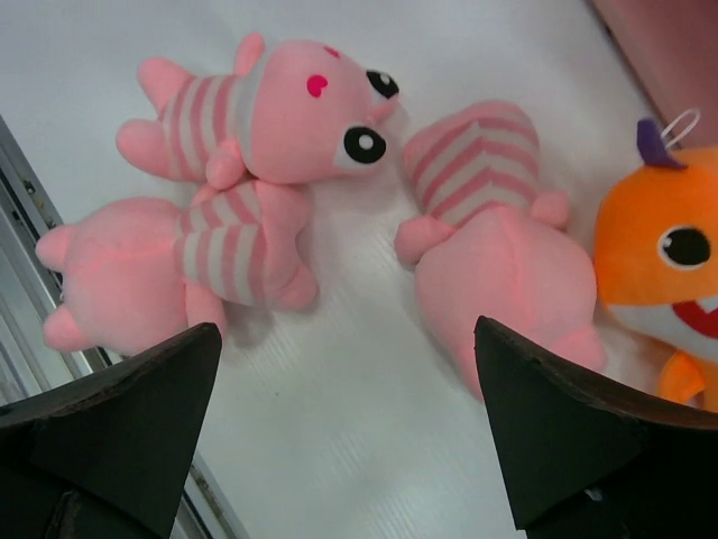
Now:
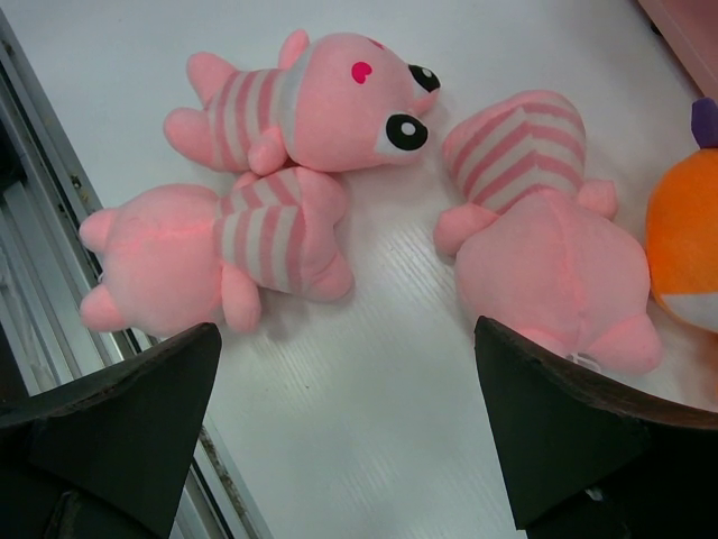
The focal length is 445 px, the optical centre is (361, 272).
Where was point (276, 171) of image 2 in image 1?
[235, 185]
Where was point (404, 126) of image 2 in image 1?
[362, 139]
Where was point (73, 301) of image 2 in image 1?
[37, 317]
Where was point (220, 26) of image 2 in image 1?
[172, 21]
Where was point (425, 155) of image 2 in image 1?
[386, 160]
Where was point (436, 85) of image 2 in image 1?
[395, 91]
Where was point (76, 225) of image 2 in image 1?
[34, 235]
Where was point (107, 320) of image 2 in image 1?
[71, 341]
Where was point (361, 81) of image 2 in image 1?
[317, 94]
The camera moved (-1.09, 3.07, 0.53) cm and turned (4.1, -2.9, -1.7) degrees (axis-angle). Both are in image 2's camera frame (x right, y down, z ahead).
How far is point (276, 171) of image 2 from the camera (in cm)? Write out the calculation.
In image 1: (235, 185)
Lens distortion: small
Without the rotation = (235, 185) rotated by (-4.1, 2.9, 1.7) degrees = (262, 215)
Disparity in y = 215 - 171 = 44 px
Pixels from centre = 215 - 272 = -57 px
Depth = (focal length * move down - pixels from centre * move ahead) / disparity = (445 * 3.07 - (-57) * 0.53) / 44 = (1366.15 - (-30.21)) / 44 = 1396.36 / 44 = 31.7 cm
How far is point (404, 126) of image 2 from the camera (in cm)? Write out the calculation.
In image 1: (362, 139)
Lens distortion: small
Without the rotation = (362, 139) rotated by (-4.1, 2.9, 1.7) degrees = (388, 173)
Disparity in y = 173 - 126 = 47 px
Pixels from centre = 173 - 272 = -99 px
Depth = (focal length * move down - pixels from centre * move ahead) / disparity = (445 * 3.07 - (-99) * 0.53) / 47 = (1366.15 - (-52.47)) / 47 = 1418.62 / 47 = 30.2 cm
